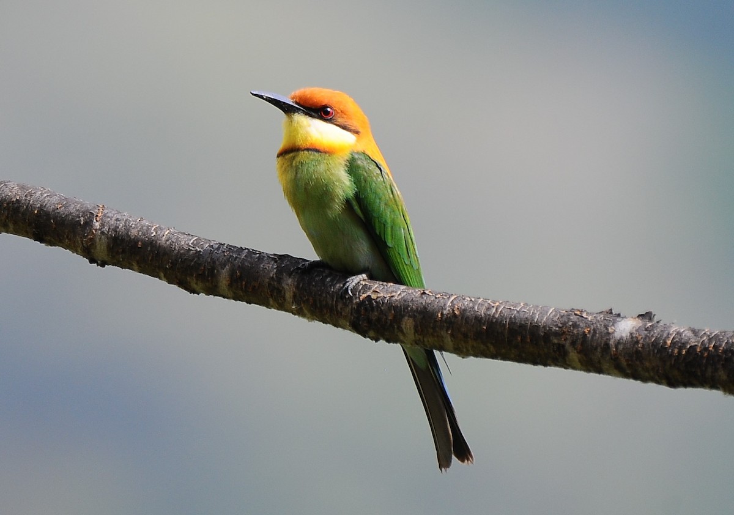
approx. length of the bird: 17.0 cm
